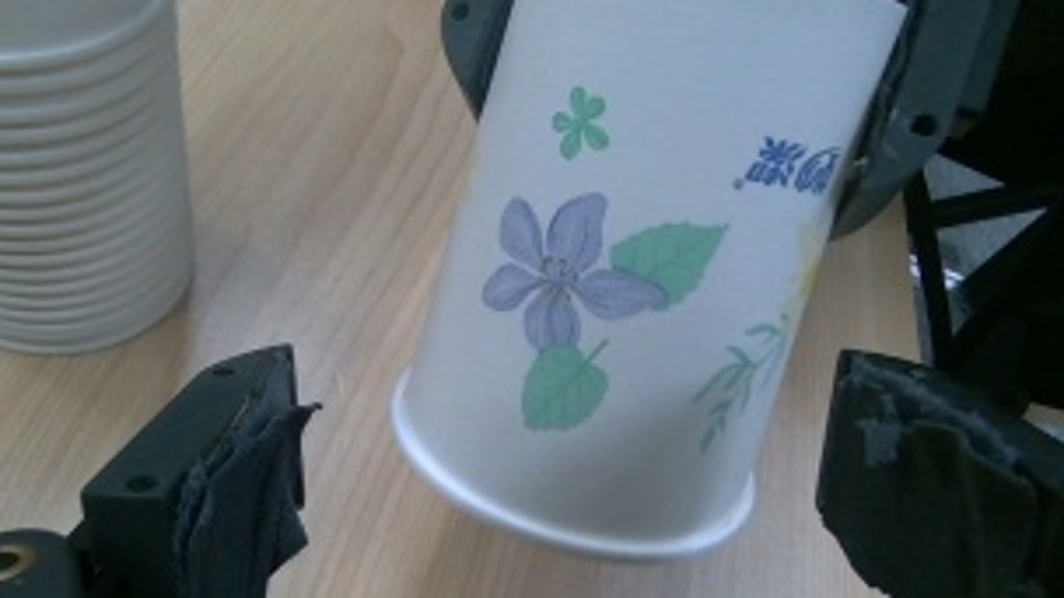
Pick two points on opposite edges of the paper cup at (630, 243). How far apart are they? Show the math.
Real span ~ 5.0 cm
Edges: (467, 194), (802, 296)
Apparent span = sqrt((802 - 467)**2 + (296 - 194)**2) = 350 px
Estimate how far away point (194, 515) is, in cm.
7.3
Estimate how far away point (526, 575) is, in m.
0.213
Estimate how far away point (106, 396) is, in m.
0.210
